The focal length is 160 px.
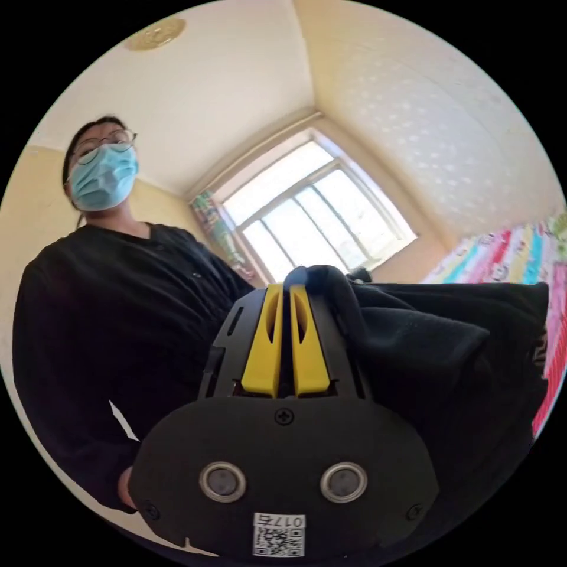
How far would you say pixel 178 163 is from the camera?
1.333 m

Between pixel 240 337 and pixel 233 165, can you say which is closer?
pixel 240 337

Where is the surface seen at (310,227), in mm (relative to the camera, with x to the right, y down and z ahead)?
(309, -699, 1793)

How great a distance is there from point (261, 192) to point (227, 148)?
736mm

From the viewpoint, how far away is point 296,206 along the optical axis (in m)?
1.834

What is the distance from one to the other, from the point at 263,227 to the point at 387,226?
1479 millimetres

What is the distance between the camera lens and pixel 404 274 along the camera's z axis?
135.8 centimetres

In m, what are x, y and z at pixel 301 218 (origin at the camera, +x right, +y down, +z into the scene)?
(0.206, -0.826, 1.820)

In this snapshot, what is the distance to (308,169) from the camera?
1.763m

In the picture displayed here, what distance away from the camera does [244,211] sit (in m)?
2.003

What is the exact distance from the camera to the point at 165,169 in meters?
1.283

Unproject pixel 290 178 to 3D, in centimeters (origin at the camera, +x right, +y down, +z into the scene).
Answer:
(8.9, -140.1, 182.8)

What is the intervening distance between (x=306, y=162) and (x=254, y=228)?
111.0cm

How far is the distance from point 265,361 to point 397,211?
1.923m

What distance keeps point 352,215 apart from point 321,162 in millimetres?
840

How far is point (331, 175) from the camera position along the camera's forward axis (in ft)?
5.590

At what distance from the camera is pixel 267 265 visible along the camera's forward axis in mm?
1932

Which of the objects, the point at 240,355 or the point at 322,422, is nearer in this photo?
the point at 322,422

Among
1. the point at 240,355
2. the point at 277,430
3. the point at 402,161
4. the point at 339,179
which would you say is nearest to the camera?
the point at 277,430

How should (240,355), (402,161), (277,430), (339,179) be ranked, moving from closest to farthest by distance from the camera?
(277,430) → (240,355) → (402,161) → (339,179)

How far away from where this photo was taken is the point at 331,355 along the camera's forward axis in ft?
0.224

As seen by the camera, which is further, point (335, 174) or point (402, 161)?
point (335, 174)

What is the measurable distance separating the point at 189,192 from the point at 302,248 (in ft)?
5.661
